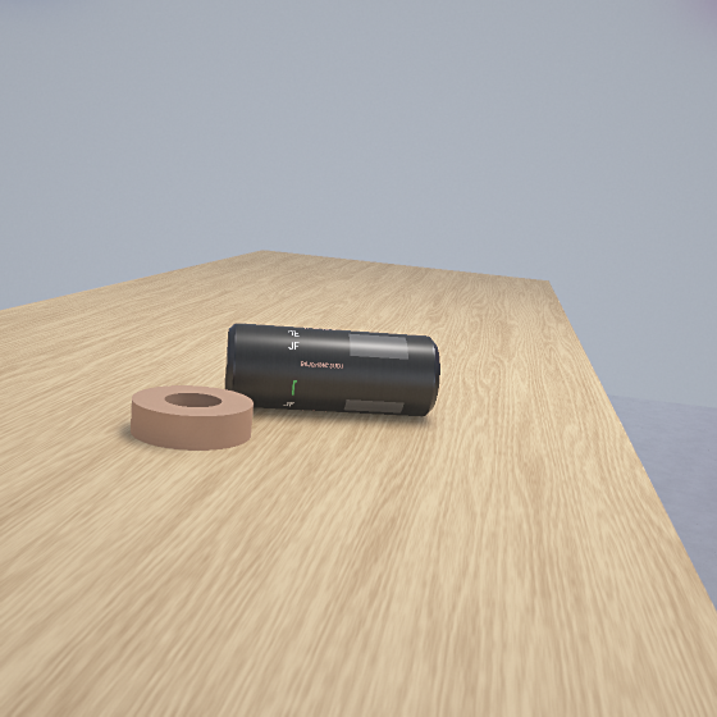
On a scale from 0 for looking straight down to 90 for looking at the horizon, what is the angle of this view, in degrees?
79 degrees
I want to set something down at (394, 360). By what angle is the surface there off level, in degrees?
58 degrees
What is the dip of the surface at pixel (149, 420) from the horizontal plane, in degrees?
90 degrees
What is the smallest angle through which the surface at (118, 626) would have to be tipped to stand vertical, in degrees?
90 degrees
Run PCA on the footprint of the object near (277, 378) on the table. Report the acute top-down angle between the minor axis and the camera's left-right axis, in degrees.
81 degrees
